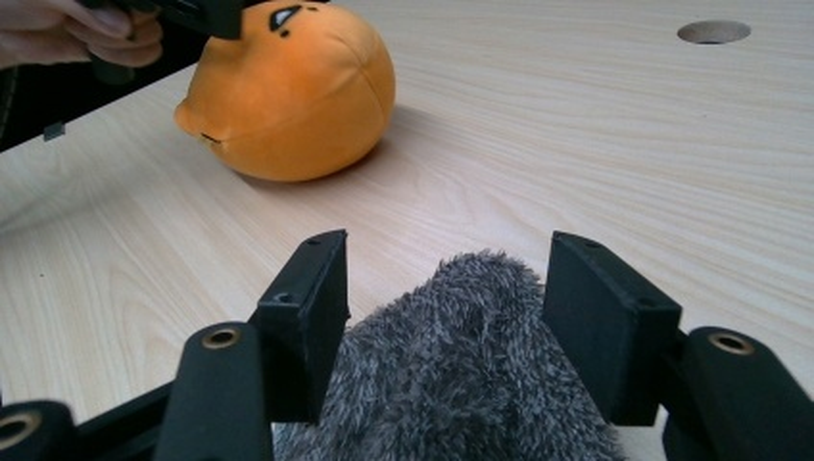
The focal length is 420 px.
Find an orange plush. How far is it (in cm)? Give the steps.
Pixel: (287, 106)
Edge pixels: (203, 50), (383, 132)
Span in pixels = √((383 − 203)² + (132 − 50)²) = 198 px
Real span ≈ 12.2 cm
Distance = focal length × real span ÷ span in pixels = 420 × 12.2 ÷ 198 = 25.9 cm
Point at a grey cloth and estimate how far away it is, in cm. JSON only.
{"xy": [455, 388], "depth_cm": 12.1}
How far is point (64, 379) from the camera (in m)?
0.212
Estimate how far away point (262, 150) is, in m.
0.253
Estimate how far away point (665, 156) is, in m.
0.237
